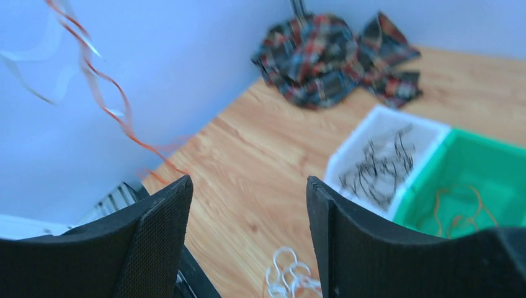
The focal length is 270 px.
Robot, is the white bin near 419,141 under 16 centimeters from your finger tips?
Options: Yes | No
No
I want to know how far the green tray near 477,164 is from the camera.
Options: 60 centimeters | 39 centimeters
39 centimeters
Before grasping the green tray near 477,164, does the gripper need to go left?
Options: No | Yes
No
